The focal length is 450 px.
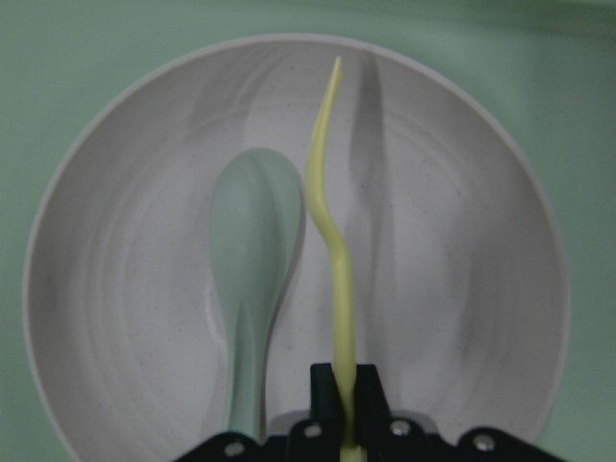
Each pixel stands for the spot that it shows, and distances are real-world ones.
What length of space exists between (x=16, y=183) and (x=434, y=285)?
181 mm

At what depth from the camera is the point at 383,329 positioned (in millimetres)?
184

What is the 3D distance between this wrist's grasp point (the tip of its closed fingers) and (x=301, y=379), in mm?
31

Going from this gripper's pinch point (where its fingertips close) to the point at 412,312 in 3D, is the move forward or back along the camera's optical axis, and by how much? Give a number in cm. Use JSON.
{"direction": "forward", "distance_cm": 2.2}

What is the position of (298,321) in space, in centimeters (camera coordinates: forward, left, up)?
(18.6, 0.4, -3.7)

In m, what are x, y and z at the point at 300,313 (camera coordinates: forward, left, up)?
(0.186, 0.004, -0.033)

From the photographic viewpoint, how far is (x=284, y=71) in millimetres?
163

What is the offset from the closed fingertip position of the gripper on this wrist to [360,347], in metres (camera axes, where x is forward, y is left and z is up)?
(0.024, -0.009, 0.010)

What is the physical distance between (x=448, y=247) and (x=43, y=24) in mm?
191

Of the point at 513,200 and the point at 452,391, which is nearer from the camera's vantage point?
the point at 513,200

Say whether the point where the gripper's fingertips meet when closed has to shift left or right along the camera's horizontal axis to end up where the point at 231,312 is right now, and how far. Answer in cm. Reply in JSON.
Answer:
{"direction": "left", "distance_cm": 4.3}

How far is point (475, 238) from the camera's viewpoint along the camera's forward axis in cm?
17.4

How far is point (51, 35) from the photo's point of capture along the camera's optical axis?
0.186 m

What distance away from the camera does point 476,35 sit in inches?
7.01

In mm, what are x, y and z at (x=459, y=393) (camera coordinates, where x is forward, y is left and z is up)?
(182, -61, -65)

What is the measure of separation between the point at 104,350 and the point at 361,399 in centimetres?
10.9

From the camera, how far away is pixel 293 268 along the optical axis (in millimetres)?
184

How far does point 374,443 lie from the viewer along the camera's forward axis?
11.2cm

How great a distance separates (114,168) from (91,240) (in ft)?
0.098

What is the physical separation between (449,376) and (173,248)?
0.408 feet

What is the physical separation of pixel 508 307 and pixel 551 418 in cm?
5.6

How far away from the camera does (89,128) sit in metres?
0.155

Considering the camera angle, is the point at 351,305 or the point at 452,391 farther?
the point at 452,391

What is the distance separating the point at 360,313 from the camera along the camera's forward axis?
0.603ft

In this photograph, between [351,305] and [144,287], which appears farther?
[144,287]
